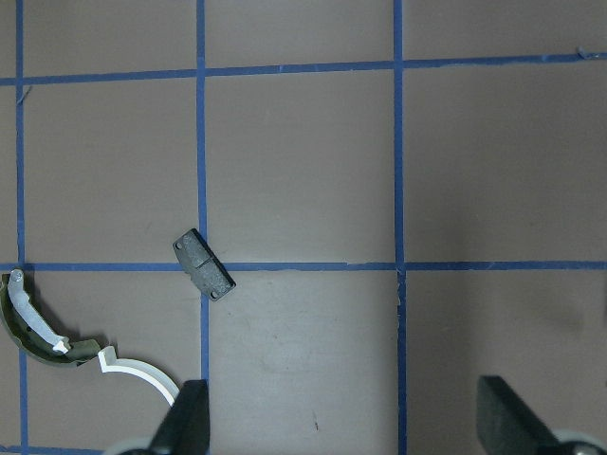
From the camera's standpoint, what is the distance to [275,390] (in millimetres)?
537

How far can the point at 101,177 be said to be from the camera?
1.819 ft

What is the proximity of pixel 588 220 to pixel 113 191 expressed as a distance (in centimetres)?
57.0

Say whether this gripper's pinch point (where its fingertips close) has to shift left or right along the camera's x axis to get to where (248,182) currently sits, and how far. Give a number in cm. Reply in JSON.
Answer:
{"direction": "left", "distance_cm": 8.2}

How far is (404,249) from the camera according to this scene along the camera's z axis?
0.523m

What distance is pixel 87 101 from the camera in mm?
555

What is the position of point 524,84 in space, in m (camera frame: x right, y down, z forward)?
(0.254, -0.168, 0.509)

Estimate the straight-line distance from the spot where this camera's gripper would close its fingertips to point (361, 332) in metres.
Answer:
0.378

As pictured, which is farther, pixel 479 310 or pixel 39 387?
pixel 39 387

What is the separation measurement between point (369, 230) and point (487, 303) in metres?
0.162

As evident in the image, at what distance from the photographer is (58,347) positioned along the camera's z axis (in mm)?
530

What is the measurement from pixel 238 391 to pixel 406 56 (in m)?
0.452

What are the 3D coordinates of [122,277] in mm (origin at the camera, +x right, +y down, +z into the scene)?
(-230, 60, 553)

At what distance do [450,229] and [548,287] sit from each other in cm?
13.1

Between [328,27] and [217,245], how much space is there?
296mm

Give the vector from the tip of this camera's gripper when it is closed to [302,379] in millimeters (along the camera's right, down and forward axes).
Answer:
(-17, 125, 374)

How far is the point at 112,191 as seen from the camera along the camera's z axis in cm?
55.3

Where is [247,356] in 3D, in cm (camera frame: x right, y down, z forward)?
(-7.2, 15.7, 54.0)

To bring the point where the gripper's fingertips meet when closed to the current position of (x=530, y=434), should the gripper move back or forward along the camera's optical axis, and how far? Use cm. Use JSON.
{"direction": "back", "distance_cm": 5.0}

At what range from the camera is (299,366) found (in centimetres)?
53.5

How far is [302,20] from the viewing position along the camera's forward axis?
531 mm

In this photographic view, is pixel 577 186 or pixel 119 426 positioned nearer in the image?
pixel 577 186

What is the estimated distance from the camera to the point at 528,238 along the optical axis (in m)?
0.511

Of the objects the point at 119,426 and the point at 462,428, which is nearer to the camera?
the point at 462,428

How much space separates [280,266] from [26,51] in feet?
1.404
